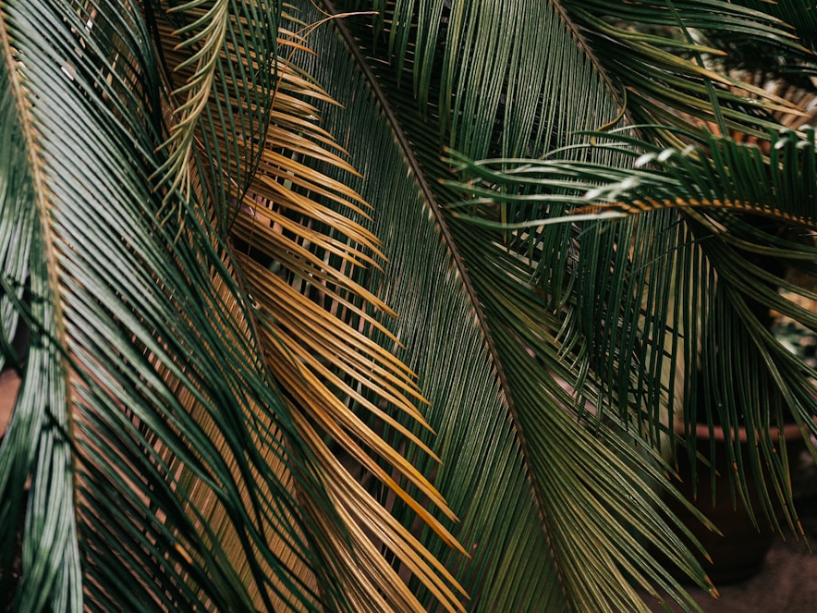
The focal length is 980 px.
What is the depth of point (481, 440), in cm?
119.3
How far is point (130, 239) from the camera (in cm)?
94.6
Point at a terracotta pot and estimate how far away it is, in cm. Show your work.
Location: (726, 509)
Edge pixels: (719, 428), (730, 582)
Size in pixels = √((730 − 719)² + (582 − 428)²) = 154 px
Physical size ≈ 30.0 cm
Distance from the camera = focal length × physical size ÷ size in pixels = 980 × 30.0 ÷ 154 = 190.9 cm
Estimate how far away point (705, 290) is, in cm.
116.8
